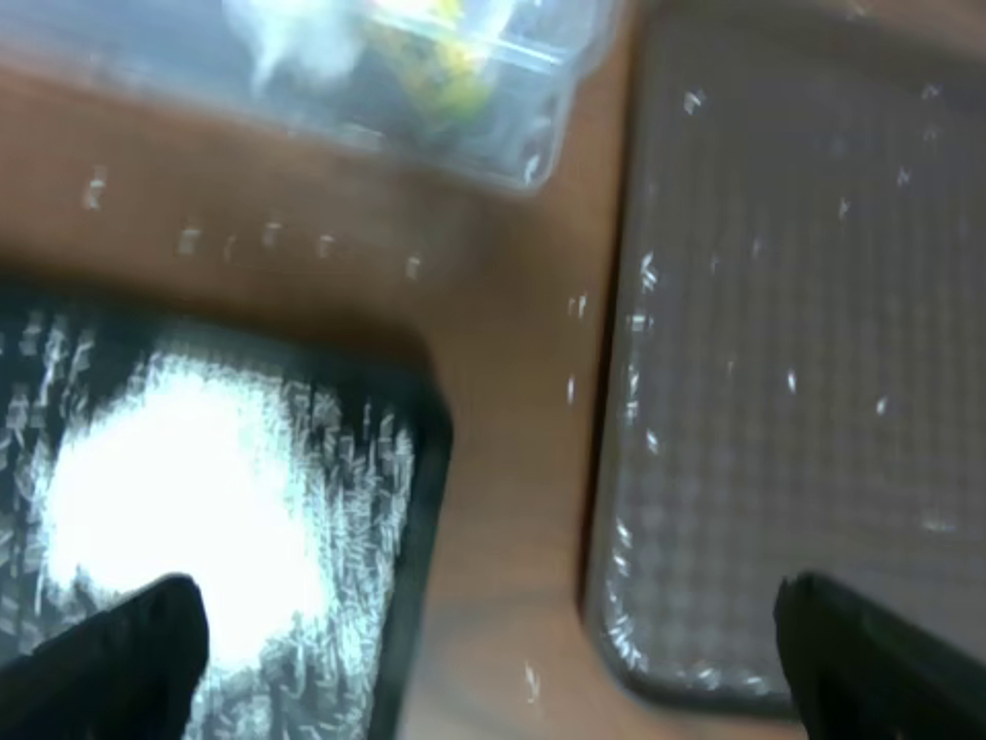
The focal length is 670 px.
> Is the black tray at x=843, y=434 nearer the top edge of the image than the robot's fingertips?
Yep
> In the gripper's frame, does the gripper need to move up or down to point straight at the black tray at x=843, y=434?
Down
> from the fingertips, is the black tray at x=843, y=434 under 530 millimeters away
Yep
